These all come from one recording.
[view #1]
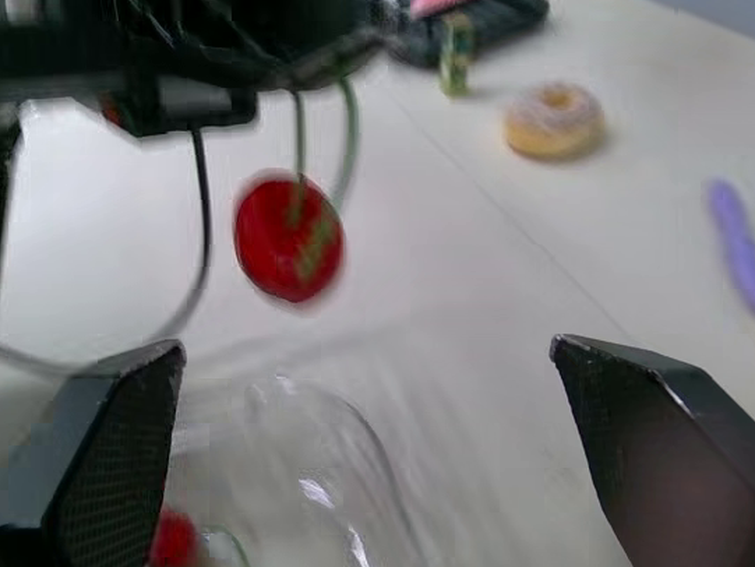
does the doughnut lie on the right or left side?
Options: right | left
right

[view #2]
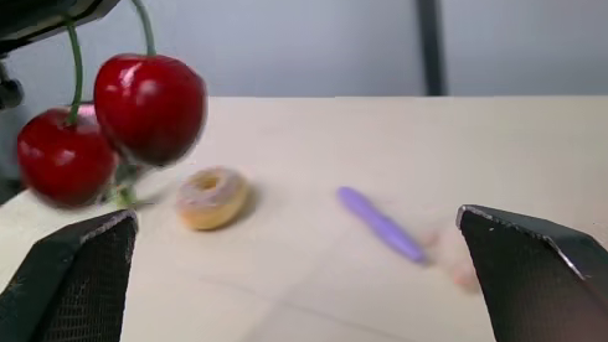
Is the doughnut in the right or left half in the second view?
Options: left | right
left

